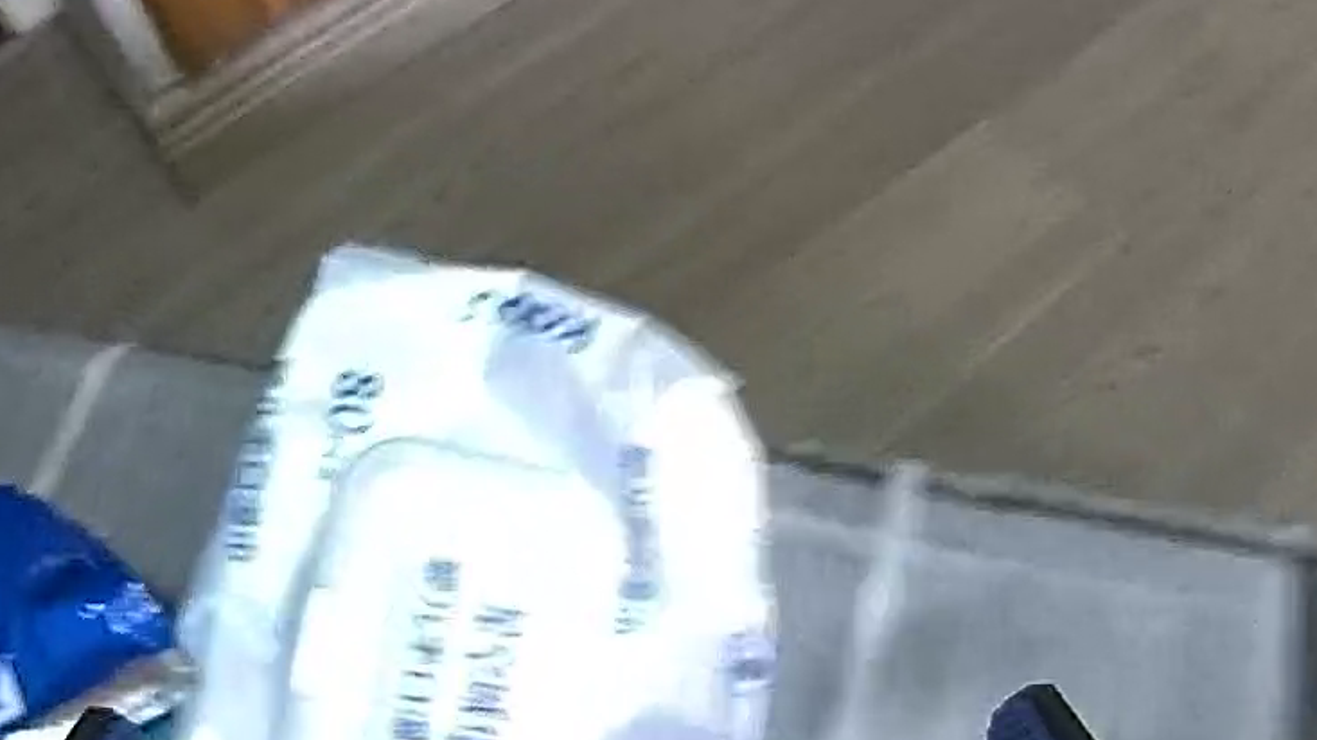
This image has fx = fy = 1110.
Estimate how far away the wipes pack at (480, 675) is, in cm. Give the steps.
Real span ≈ 13.7 cm
Endpoints: (183, 636), (762, 713)
Span in the image = √((762 − 183)² + (713 − 636)²) = 584 px
Depth = focal length × real span ÷ span in the image = 1110 × 13.7 ÷ 584 = 26.0 cm
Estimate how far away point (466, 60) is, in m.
0.73
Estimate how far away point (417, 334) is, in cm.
26.0
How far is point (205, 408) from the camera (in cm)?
33.6
